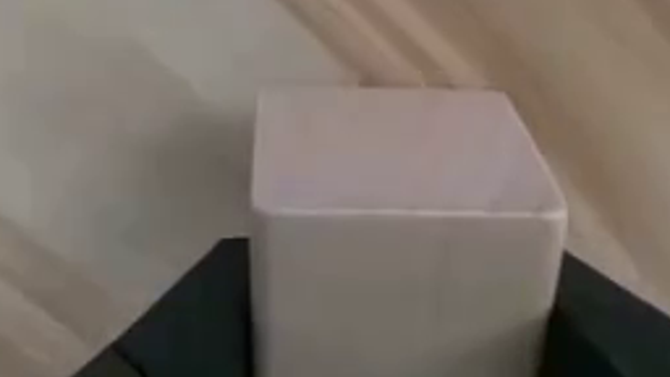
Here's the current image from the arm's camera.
The straight-line distance between the plain tan cube at <404, 268> and point <650, 192> is 5.3 centimeters.
In this photo, of the plain tan cube at <404, 268> and point <459, 92>, the more distant one is point <459, 92>.
The camera's distance to point <278, 17> comes out to 11.0 centimeters.
The camera's distance to point <650, 192> comes out to 11.9 centimeters.
Looking through the camera, point <210, 140> is about 11.8 centimeters away.
The distance from the camera to point <205, 336> is 7.8 centimeters.
The camera sees point <192, 106> at a depth of 11.6 centimeters.
